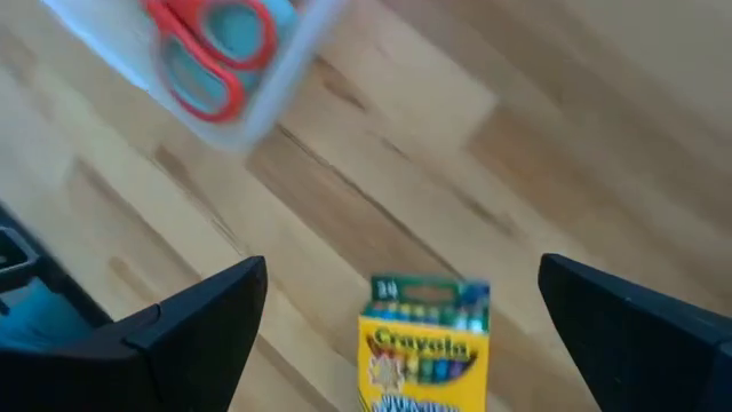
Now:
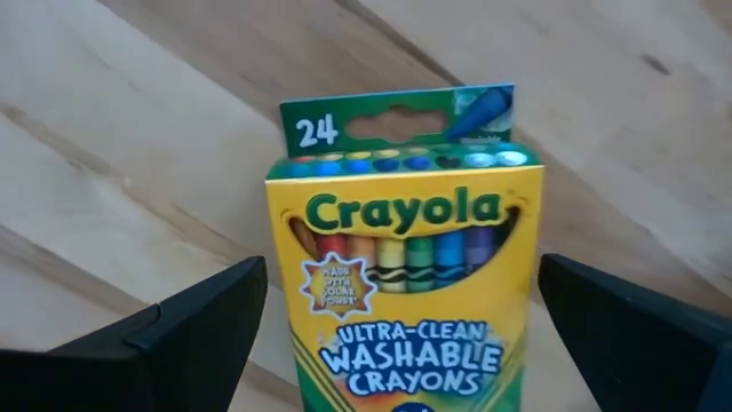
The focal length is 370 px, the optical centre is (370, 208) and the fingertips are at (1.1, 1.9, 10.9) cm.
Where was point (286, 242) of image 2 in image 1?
[364, 347]
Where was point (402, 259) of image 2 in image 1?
[417, 366]
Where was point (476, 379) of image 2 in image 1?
out of view
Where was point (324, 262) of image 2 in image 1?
[380, 359]
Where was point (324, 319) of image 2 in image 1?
[376, 388]
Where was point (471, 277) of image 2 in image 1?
[451, 383]
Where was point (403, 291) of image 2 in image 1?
[416, 382]
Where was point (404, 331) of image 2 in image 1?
[416, 405]
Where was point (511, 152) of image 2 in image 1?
[477, 323]
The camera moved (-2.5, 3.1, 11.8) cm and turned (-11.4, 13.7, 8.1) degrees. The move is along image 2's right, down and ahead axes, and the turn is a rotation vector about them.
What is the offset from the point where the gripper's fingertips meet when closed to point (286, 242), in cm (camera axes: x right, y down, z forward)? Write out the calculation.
Match in image 1: (364, 347)
Lens distortion: small, but the shift is too small to rely on once the turn is undone
Estimated depth ≈ 10.0 cm
Right of the camera = (x − centre x) × depth / focal length = (286 − 370) × 10.0 / 370 = -2.3 cm
Down from the camera = (y − centre y) × depth / focal length = (242 − 208) × 10.0 / 370 = 0.9 cm
From the fingertips = (right, down, depth) − fingertips = (-2.3, 0.9, 10.0) − (1.1, 1.9, 10.9) = (-3.4, -1.0, -0.9) cm
Between the fingers? maybe
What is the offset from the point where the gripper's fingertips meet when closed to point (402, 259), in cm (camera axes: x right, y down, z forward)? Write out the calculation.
Match in image 1: (417, 366)
Lens distortion: small
With the camera's turn undone = (417, 366) rotated by (11.4, -13.7, -8.1) degrees = (343, 282)
Parallax in x = 343 − 402 = -59 px
Pixels from centre = 343 − 370 = -27 px
Depth = (focal length × move right − pixels from centre × move ahead) / parallax = (370 × (-2.5) − (-27) × 11.8) / (-59) = (-925 − (-318.6)) / (-59) = -606.4 / (-59) = 10.3 cm
Right of the camera = (x − centre x) × depth / focal length = (402 − 370) × 10.3 / 370 = 0.9 cm
Down from the camera = (y − centre y) × depth / focal length = (259 − 208) × 10.3 / 370 = 1.4 cm
From the fingertips = (right, down, depth) − fingertips = (0.9, 1.4, 10.3) − (1.1, 1.9, 10.9) = (-0.2, -0.5, -0.6) cm
Between the fingers? yes
